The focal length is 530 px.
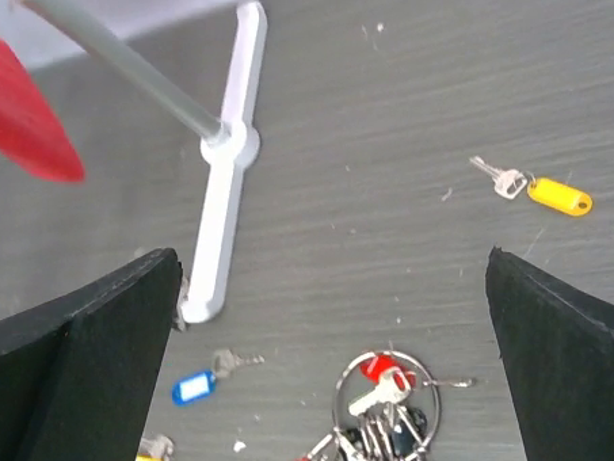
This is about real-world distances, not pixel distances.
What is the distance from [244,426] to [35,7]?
356mm

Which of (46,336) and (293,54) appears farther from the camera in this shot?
(293,54)

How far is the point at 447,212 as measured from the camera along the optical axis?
0.435 m

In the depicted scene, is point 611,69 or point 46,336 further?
point 611,69

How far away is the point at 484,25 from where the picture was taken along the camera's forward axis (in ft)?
1.572

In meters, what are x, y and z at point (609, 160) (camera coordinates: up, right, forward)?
(0.053, 0.229, 0.387)

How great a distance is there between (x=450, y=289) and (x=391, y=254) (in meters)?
0.060

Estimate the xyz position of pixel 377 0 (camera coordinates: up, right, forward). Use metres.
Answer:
(0.246, 0.076, 0.553)

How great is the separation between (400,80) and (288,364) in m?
0.281

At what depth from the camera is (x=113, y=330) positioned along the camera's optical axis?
11.2 centimetres

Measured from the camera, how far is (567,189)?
0.391 m

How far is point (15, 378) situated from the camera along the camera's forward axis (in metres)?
0.080

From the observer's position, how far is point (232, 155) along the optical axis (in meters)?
0.538

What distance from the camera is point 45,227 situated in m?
0.682

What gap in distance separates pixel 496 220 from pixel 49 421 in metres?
0.378

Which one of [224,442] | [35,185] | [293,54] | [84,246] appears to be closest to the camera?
[224,442]

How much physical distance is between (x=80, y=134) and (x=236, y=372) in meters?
0.420

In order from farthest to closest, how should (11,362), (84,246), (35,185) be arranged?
(35,185)
(84,246)
(11,362)

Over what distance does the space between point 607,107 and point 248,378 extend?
37.1cm

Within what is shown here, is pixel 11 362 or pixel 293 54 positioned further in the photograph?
pixel 293 54

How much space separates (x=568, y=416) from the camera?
9.7cm

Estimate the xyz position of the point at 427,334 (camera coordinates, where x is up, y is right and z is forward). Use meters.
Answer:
(-0.079, 0.093, 0.409)

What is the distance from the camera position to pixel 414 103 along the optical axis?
486mm
